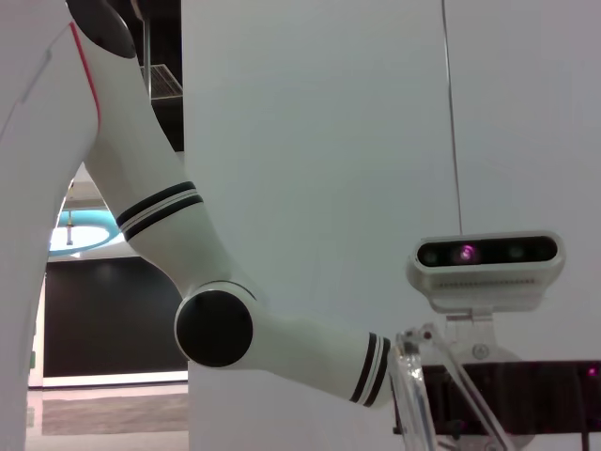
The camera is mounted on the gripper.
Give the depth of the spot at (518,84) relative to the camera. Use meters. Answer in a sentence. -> Looking through the camera, the spot at (518,84) is about 0.748 m away.
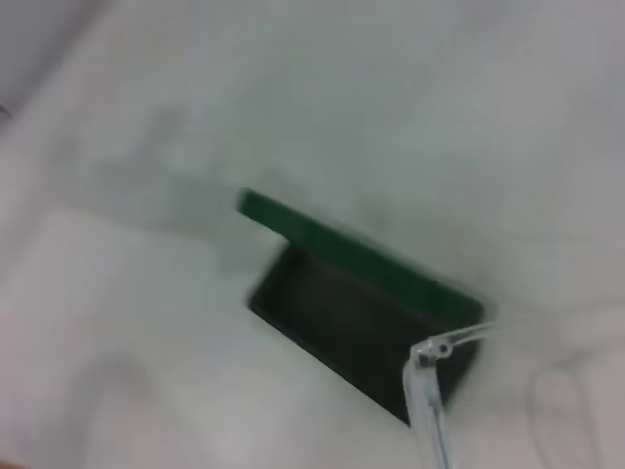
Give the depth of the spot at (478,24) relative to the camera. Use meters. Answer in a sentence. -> Looking through the camera, the spot at (478,24) is about 0.450 m away.
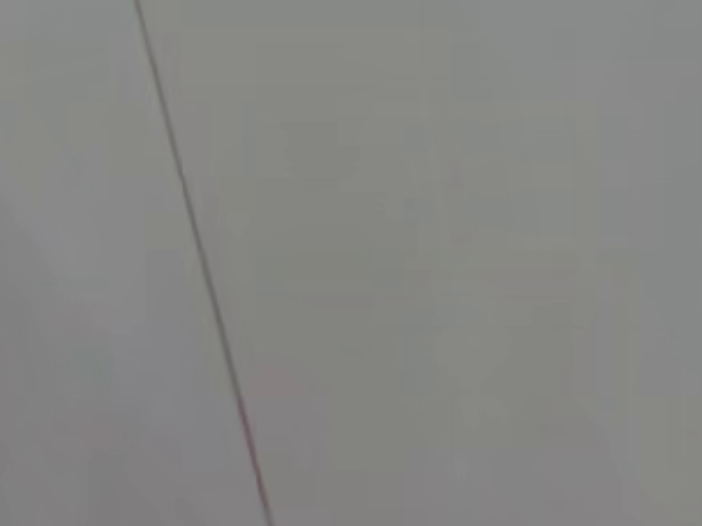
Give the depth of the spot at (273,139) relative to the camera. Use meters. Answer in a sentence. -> Looking through the camera, the spot at (273,139) is about 0.723 m away.
